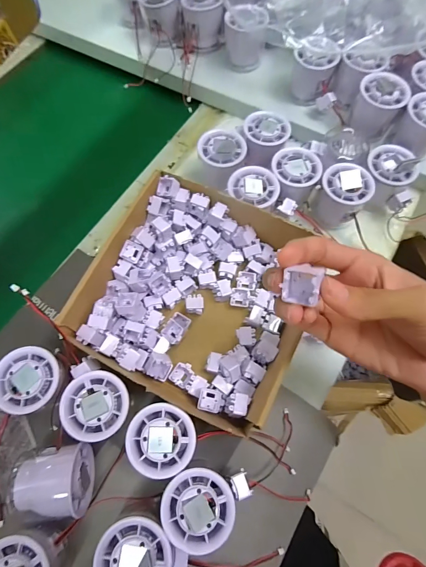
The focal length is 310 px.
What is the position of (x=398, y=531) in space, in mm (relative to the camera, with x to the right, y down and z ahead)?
(693, 937, 1151)

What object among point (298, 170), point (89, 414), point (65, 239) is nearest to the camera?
point (89, 414)

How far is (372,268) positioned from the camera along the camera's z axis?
0.207 meters

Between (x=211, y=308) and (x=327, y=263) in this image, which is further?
(x=211, y=308)

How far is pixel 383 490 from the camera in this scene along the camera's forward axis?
1218 millimetres

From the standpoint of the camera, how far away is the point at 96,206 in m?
0.498

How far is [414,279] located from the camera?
0.195 metres

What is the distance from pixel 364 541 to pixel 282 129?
1.116 metres

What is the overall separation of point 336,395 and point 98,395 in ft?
1.885

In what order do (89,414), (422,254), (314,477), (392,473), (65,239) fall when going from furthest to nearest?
(392,473) → (422,254) → (65,239) → (314,477) → (89,414)

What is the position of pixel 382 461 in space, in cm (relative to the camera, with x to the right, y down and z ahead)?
(67.2, 71.8, 123.6)

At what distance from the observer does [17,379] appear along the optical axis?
0.899 feet

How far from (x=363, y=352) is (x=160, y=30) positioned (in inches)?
20.41

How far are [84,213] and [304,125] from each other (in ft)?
1.136

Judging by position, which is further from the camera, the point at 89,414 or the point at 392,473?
the point at 392,473

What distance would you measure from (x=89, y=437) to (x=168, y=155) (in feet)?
1.214

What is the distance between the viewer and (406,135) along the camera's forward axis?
39.4cm

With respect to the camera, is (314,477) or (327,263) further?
(314,477)

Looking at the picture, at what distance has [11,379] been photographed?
273mm

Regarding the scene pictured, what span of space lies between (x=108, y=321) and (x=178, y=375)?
0.091m

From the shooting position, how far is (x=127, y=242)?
32.7 cm

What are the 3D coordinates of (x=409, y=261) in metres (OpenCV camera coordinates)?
(0.448, -0.047, 0.737)

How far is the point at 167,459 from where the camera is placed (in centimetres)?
25.3
